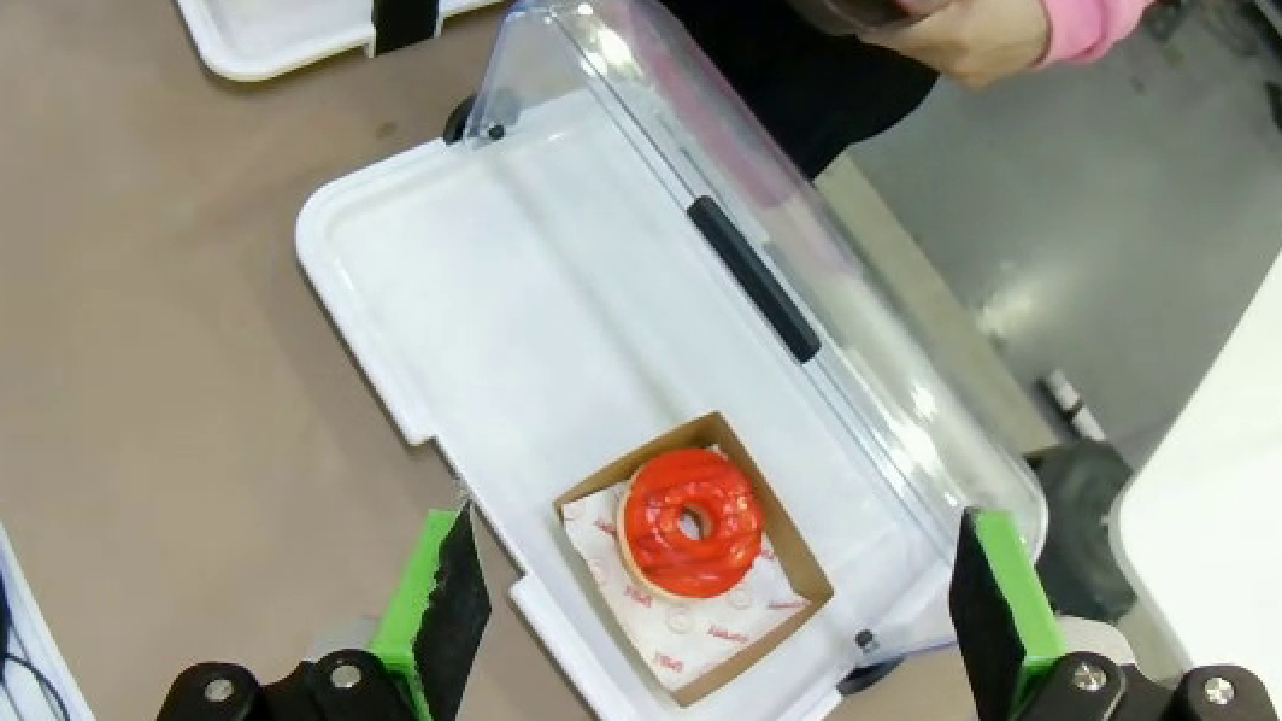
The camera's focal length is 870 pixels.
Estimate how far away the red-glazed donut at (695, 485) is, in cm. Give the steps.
Real span ≈ 9.1 cm
Edge pixels: (690, 449), (690, 596)
Span in pixels = 596 − 449 = 147 px
Depth = focal length × real span ÷ span in pixels = 870 × 9.1 ÷ 147 = 53.9 cm
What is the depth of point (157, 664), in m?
0.39
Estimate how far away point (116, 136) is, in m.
0.51
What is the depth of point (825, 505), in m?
0.59
